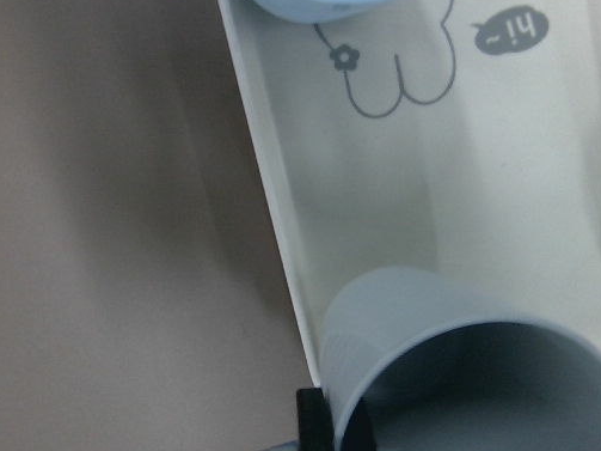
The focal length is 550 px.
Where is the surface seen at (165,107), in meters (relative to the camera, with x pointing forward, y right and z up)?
(0.201, -0.049, 0.043)

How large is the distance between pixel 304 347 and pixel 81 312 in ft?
0.288

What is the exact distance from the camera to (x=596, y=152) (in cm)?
22.1

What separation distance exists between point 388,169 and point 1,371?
0.556 feet

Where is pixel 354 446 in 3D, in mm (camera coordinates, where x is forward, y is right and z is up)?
(126, 12, -50)

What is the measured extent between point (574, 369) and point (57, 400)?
0.186 meters

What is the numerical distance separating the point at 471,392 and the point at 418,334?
7.8cm

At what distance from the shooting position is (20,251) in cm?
20.5

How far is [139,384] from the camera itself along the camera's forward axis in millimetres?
219

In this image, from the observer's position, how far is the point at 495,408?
188 mm

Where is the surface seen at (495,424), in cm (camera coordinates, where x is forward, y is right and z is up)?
(18.4, 6.4, -6.5)

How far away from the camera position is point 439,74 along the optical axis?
0.685 feet

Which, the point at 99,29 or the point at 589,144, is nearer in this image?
the point at 99,29

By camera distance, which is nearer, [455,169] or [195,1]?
[195,1]

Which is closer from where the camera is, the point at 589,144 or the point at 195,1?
the point at 195,1

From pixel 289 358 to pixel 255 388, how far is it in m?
0.019

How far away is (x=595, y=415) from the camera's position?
0.514 ft

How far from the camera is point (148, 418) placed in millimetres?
222

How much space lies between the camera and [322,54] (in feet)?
0.666

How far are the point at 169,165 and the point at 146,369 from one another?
0.081 metres

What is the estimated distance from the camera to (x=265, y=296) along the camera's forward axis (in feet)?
0.717
